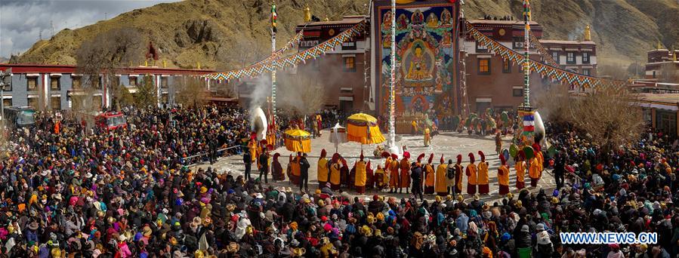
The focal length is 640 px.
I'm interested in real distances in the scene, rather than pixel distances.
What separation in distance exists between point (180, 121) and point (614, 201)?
99.7 ft

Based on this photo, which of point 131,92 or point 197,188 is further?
point 131,92

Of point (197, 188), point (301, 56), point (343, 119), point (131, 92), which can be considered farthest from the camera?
point (131, 92)

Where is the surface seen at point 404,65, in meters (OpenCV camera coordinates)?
(4.20, -4.13, 41.16)

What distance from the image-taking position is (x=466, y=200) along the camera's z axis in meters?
20.5

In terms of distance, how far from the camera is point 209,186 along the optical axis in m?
18.7

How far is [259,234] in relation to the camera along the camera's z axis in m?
14.2

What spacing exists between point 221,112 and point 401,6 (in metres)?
18.3

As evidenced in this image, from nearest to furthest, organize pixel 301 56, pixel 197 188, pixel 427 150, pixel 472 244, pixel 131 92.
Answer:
pixel 472 244
pixel 197 188
pixel 427 150
pixel 301 56
pixel 131 92

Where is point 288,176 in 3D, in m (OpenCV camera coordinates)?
(-1.86, 1.71, 23.08)

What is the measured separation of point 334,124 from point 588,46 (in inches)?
1510

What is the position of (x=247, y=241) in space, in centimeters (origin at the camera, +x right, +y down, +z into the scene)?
(-196, 240, 1350)

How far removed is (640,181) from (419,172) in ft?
20.7

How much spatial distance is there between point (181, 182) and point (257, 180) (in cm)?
223

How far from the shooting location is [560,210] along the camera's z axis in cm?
1473

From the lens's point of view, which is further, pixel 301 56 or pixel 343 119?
pixel 343 119

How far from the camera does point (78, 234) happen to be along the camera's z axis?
1370cm

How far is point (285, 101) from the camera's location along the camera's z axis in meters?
50.5

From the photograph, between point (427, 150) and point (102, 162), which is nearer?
point (102, 162)

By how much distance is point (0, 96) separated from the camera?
3134 centimetres

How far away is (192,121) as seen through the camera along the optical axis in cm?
3966

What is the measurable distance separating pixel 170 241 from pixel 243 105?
44.6 meters

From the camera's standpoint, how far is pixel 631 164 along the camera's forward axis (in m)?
19.8
